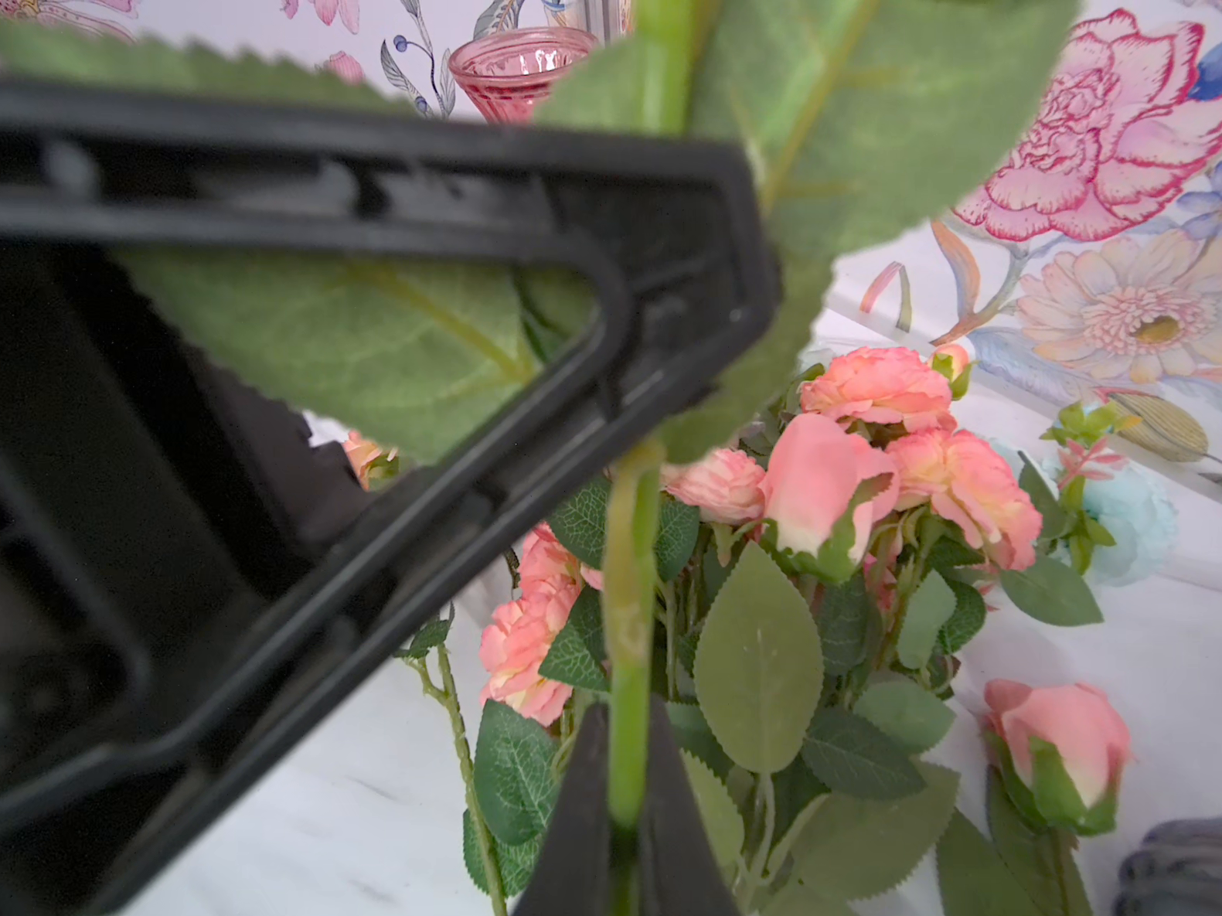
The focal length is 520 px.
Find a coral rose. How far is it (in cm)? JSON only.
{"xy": [953, 471], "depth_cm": 23.6}
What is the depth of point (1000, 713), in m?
0.252
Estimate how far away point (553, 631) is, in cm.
21.2
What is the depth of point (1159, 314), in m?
0.344
